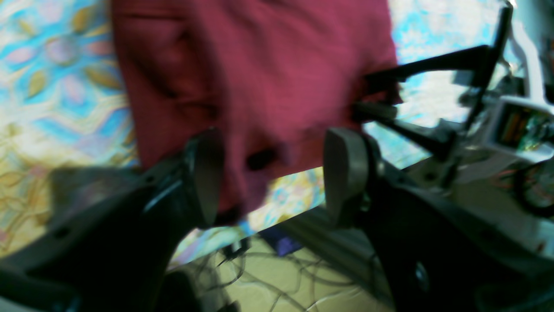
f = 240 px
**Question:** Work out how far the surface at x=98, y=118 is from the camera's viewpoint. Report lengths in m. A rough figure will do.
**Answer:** It's 0.14m away.

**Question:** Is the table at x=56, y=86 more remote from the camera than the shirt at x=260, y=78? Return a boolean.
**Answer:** False

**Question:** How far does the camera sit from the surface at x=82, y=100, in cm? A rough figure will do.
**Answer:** 14cm or so.

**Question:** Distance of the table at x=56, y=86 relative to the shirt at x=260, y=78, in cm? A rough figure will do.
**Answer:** I get 13cm.

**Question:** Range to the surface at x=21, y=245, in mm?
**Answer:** Approximately 129mm.

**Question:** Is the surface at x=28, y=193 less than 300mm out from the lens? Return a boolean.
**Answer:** True

